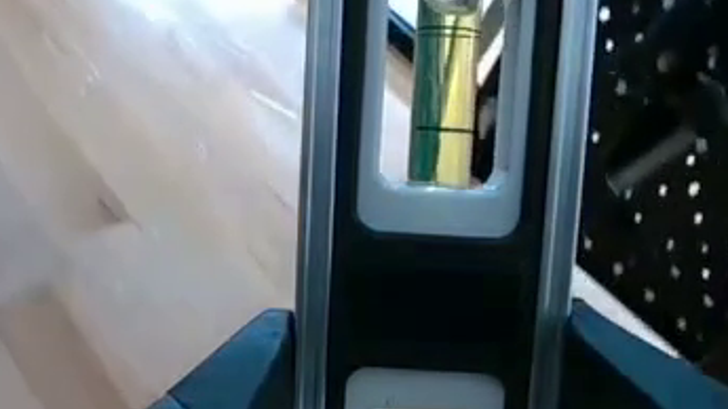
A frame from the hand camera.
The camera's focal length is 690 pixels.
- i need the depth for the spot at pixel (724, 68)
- 275mm
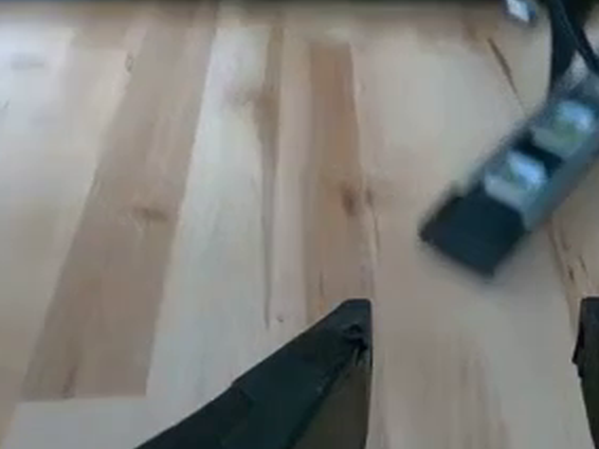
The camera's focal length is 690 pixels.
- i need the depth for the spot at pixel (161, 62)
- 437mm
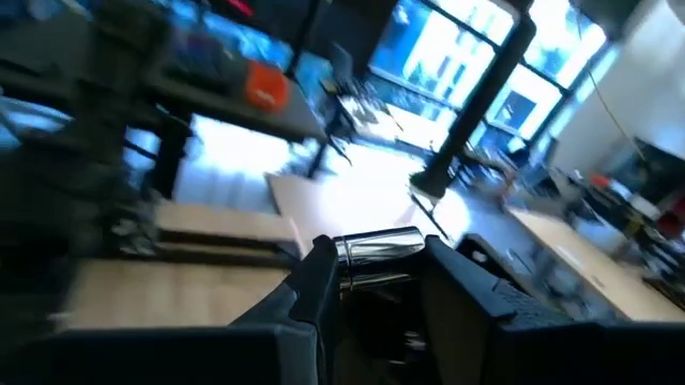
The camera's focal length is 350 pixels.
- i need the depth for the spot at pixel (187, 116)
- 850mm
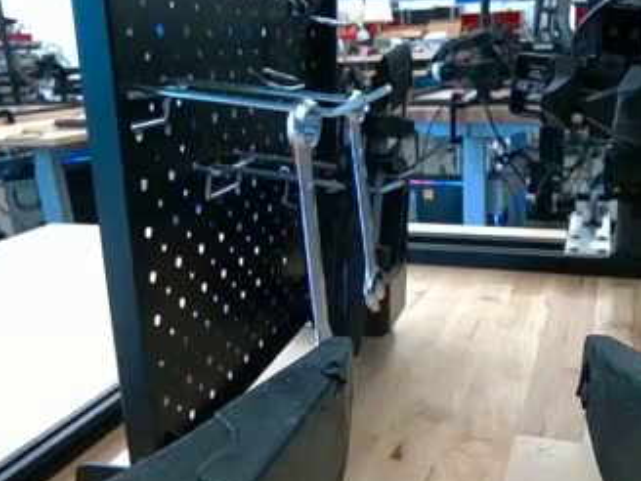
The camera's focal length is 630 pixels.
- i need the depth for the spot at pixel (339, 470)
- 93mm
